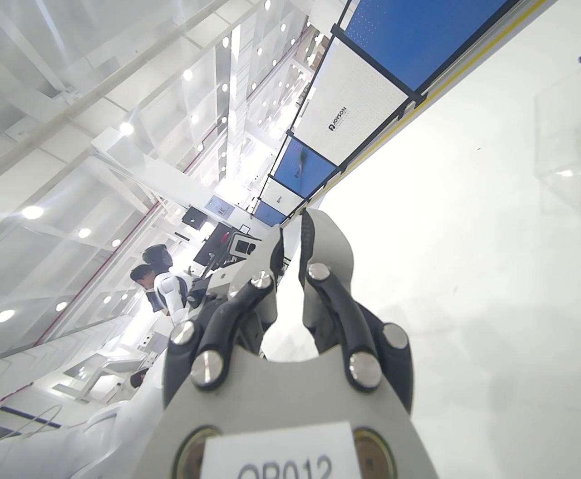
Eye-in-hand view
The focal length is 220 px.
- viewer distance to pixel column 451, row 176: 25.8 cm
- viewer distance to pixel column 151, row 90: 529.0 cm
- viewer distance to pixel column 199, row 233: 610.2 cm
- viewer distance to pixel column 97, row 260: 663.5 cm
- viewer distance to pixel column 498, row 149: 21.9 cm
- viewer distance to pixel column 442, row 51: 173.2 cm
